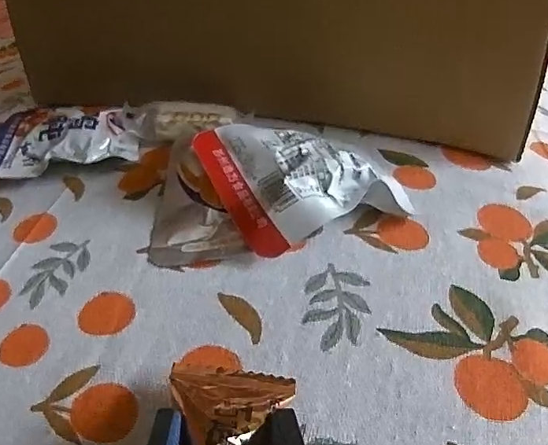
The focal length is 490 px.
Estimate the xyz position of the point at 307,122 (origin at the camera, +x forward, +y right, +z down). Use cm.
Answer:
(26.1, 1.9, -5.5)

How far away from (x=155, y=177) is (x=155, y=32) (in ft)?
0.28

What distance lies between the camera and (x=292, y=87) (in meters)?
0.25

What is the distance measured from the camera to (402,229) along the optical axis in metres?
0.19

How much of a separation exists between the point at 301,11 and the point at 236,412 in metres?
0.18

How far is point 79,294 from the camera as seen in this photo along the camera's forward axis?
16.4cm

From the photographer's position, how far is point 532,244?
0.19 meters

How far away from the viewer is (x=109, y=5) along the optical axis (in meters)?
0.23

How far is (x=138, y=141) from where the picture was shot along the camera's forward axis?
238 mm

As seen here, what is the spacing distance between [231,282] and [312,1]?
138 millimetres

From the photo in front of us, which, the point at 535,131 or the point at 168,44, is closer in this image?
the point at 168,44

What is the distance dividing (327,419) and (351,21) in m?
0.17

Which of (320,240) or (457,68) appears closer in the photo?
(320,240)

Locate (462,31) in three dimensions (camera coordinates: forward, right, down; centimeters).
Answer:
(20.2, 8.8, -9.1)

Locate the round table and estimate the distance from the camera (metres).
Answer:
(512,289), 0.168 metres

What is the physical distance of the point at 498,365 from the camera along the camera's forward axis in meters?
0.14

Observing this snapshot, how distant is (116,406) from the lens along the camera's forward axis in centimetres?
13.0

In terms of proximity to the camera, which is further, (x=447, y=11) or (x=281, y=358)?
(x=447, y=11)
